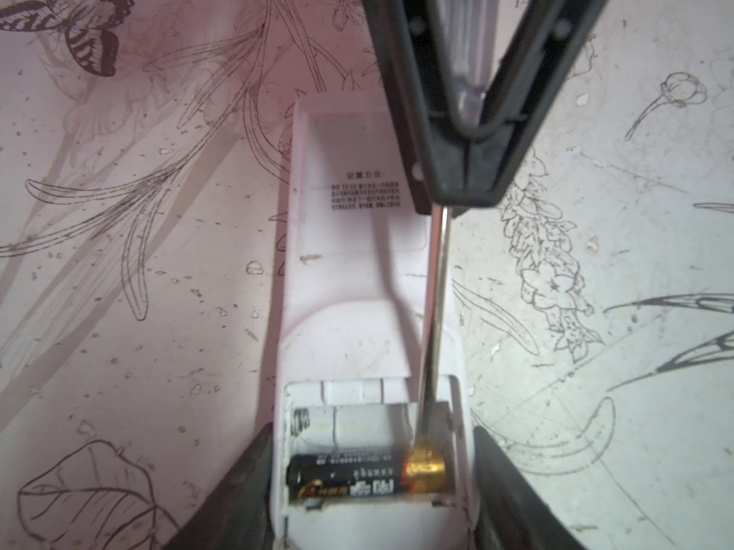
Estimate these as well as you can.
Operator: Find the real distance, not the image one, between the surface at (180, 459) and the surface at (708, 283).
a) 13.4 inches b) 7.6 inches
Robot: b
Operator: Which is closest to the camera between the surface at (43, 64) and the surface at (180, 459)?
a) the surface at (43, 64) b) the surface at (180, 459)
Robot: b
Operator: How far is the surface at (614, 63) from me, looking through this camera?
a) 11.0 inches b) 20.9 inches c) 5.8 inches
Robot: c
Operator: What's the as-the-crow-flies distance from the surface at (469, 195) to the surface at (614, 63)?
a) 6.1 inches b) 3.4 inches c) 1.9 inches d) 10.9 inches
Robot: a
Operator: Figure out the depth difference between the surface at (708, 283) and the closer surface at (413, 378)
a) 0.4 inches b) 2.1 inches c) 1.0 inches
Robot: c
